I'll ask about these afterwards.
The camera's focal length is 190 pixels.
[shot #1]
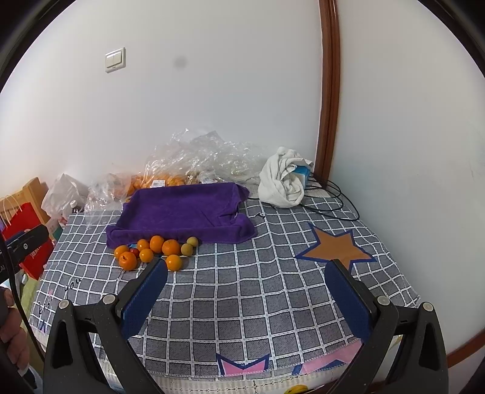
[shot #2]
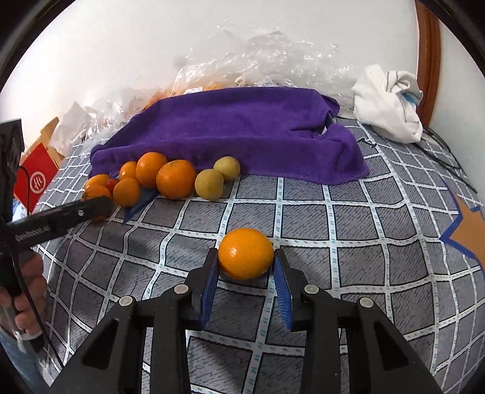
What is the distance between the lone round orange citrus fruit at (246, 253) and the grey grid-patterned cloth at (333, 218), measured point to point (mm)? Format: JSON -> {"result_mm": 82}
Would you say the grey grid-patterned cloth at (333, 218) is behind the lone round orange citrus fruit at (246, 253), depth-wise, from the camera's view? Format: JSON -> {"result": true}
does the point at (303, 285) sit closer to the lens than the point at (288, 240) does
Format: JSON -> {"result": true}
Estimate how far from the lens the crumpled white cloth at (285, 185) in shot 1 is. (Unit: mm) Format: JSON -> {"result_mm": 506}
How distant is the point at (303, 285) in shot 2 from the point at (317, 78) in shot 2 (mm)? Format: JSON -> {"result_mm": 430}
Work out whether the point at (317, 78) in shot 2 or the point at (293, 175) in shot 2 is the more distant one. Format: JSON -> {"result": "point at (317, 78) in shot 2"}
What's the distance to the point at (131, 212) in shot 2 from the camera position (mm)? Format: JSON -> {"result_mm": 169}
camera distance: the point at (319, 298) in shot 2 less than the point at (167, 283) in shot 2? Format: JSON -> {"result": true}
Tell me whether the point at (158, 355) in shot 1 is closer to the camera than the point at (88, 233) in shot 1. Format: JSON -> {"result": true}
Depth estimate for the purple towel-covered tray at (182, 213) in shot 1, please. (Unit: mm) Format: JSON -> {"result_mm": 503}
